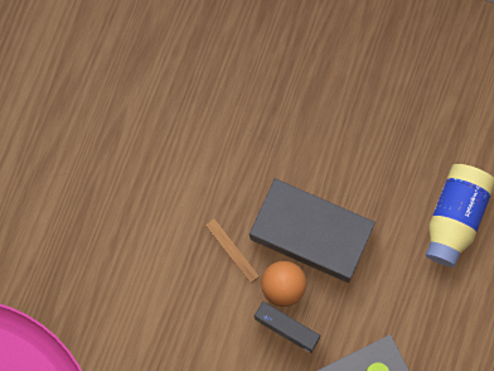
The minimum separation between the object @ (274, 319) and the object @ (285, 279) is 0.5cm.
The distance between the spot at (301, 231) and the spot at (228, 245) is 7.6cm.
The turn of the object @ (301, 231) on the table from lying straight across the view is 25 degrees.
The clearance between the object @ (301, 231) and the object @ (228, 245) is 1.5cm.
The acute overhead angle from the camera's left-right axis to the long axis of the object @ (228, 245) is 53 degrees.
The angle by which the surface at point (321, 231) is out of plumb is 90 degrees.
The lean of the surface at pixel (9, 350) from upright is 90 degrees.
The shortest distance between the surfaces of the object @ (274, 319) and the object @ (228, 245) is 2.5cm.
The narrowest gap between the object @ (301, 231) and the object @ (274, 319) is 5.3cm.
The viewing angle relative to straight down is 13 degrees.
